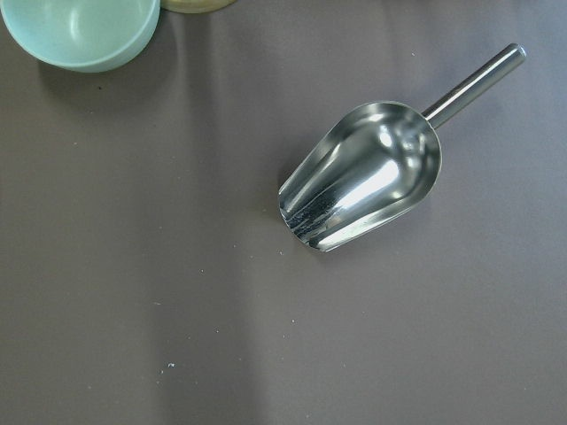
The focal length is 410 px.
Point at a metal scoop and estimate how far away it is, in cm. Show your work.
Position in the image: (363, 176)
Opposite edges: (370, 102), (439, 171)
Apparent size = sqrt((439 - 370)^2 + (171 - 102)^2) = 98 px
Physical size ≈ 8.2 cm
Depth = focal length * physical size / apparent size = 410 * 8.2 / 98 = 34.3 cm
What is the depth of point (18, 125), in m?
0.39
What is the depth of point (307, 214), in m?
0.37
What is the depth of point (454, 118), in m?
0.38
